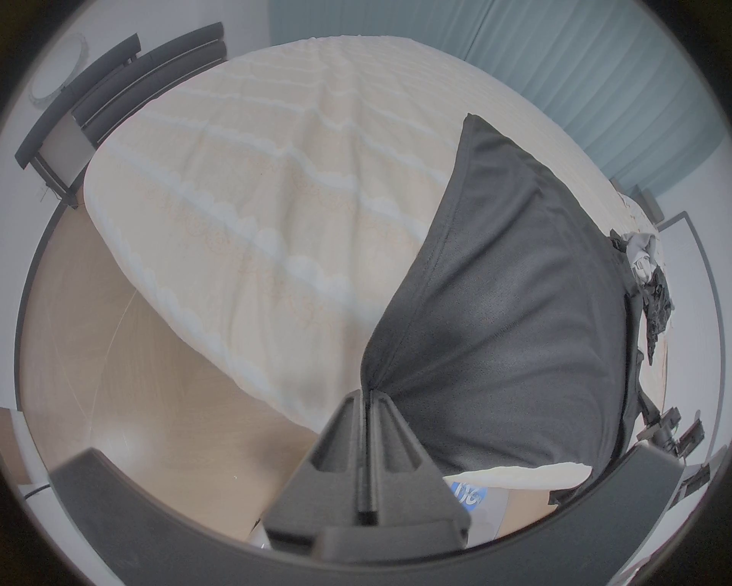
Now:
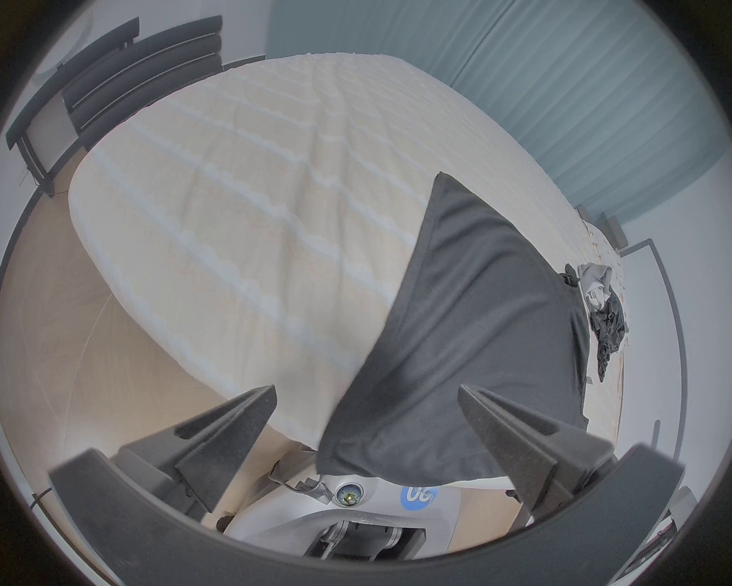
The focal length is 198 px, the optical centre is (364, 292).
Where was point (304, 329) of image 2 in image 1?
[310, 270]
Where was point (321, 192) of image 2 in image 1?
[332, 133]
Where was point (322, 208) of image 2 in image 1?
[333, 146]
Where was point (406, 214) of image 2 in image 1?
[433, 154]
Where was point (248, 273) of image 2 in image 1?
[246, 211]
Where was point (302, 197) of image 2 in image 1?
[311, 138]
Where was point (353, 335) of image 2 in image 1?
[376, 278]
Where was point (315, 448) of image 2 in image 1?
[322, 432]
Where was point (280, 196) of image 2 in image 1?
[286, 139]
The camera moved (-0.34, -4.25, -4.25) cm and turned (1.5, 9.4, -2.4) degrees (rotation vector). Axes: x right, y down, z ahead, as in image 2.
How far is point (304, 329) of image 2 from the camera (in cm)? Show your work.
Same point in image 1: (310, 270)
Lens distortion: small
Without the rotation = (310, 270) rotated by (-1.5, -9.4, 2.4) degrees = (274, 271)
Shift in y = 271 − 329 = -58 px
Pixels from centre = 271 − 292 = -21 px
Depth = (focal length × move down − pixels from centre × move ahead) ÷ shift = (198 × (-4.25) − (-21) × (-4.25)) ÷ (-58) = (-841.5 − 89.25) ÷ (-58) = -930.75 ÷ (-58) = 16.0 cm
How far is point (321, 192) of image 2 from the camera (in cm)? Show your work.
Same point in image 1: (332, 133)
Lens distortion: too large to triangulate
Estimated depth ≈ 19.8 cm
